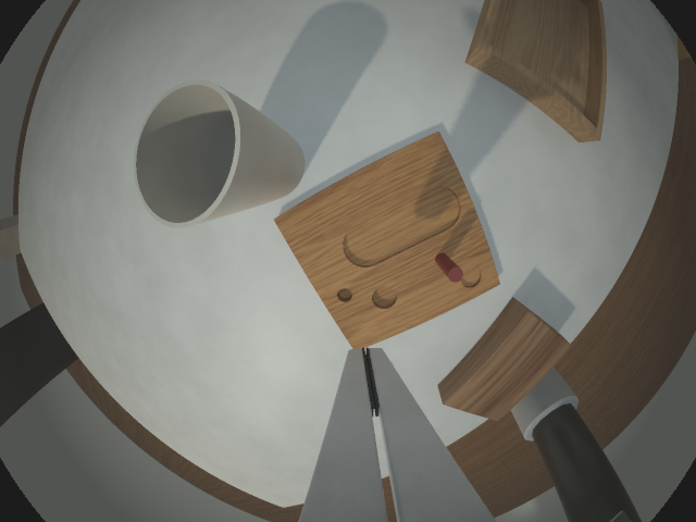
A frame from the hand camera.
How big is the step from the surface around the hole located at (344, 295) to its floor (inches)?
0.3
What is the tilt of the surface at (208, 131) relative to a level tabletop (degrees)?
88
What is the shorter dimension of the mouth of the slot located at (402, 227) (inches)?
1.2
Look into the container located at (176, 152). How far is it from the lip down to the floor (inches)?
3.7
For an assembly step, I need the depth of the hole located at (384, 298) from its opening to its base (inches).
0.2
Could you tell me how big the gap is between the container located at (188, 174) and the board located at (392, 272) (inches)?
0.4
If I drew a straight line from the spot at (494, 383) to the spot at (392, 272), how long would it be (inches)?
5.4
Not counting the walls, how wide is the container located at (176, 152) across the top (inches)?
2.1
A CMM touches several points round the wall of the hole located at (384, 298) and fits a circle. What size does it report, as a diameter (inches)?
0.7
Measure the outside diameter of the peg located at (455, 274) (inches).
0.4
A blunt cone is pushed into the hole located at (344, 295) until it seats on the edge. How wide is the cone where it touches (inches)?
0.4
